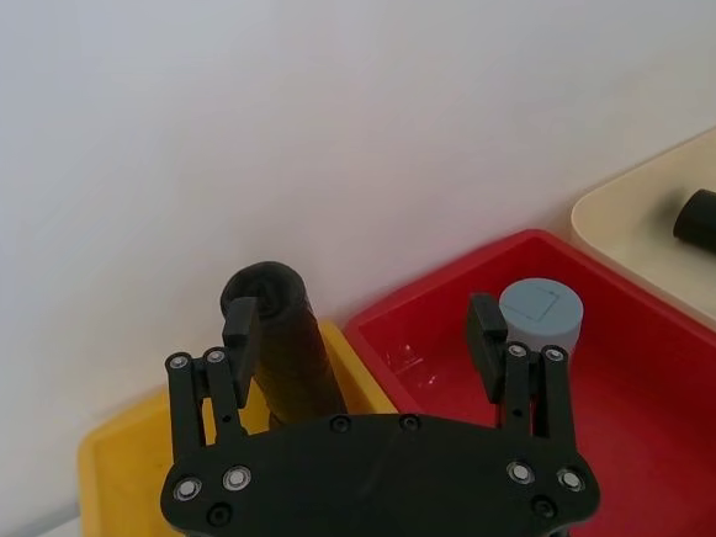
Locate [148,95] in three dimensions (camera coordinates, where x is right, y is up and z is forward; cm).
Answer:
(-9.8, 8.1, 22.2)

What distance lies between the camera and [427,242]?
1.163 feet

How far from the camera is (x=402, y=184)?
1.048ft

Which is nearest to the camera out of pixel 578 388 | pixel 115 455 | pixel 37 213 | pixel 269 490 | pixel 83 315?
pixel 269 490

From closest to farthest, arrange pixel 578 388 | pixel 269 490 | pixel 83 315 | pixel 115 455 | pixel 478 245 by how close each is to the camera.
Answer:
pixel 269 490
pixel 83 315
pixel 115 455
pixel 578 388
pixel 478 245

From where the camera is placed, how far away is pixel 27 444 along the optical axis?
0.962 ft

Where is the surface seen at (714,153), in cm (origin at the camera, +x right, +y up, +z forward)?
(34.6, 11.2, 47.4)

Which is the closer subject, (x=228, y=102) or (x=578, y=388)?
(x=228, y=102)

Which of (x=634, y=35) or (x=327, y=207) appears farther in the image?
(x=634, y=35)

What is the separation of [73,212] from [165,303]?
7.4 centimetres

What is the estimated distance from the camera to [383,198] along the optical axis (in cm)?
31.8

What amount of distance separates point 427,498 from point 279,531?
0.030 meters

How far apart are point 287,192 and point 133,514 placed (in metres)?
0.218

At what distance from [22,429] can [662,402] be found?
407mm

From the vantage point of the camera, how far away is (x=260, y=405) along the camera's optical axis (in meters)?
0.326

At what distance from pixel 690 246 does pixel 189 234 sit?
446 millimetres

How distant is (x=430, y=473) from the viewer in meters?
0.103

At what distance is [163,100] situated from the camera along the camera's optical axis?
0.743 feet

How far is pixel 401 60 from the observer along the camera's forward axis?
27.6cm

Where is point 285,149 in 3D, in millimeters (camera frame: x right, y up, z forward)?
(-41, 66, 269)

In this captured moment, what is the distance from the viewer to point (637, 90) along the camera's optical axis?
0.388 meters
